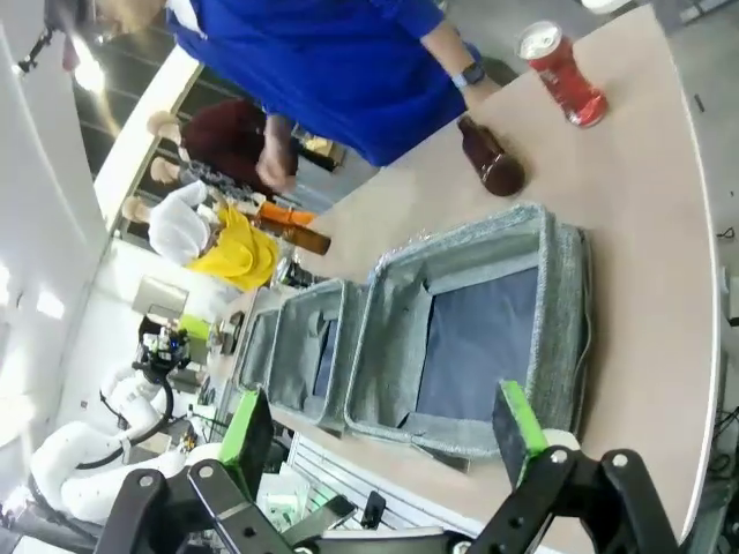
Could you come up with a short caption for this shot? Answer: Robot gripper over fabric bins
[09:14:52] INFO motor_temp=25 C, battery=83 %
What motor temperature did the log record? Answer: The log recorded a motor temperature of 25 C.
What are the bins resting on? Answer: They are resting on a light tan tabletop.
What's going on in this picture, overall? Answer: A black gripper with green-tipped fingers reaches toward a row of grey fabric bins, with a bottle and a red can nearby and several people in the background.
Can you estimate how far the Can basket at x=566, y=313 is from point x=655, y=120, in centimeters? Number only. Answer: 22.5
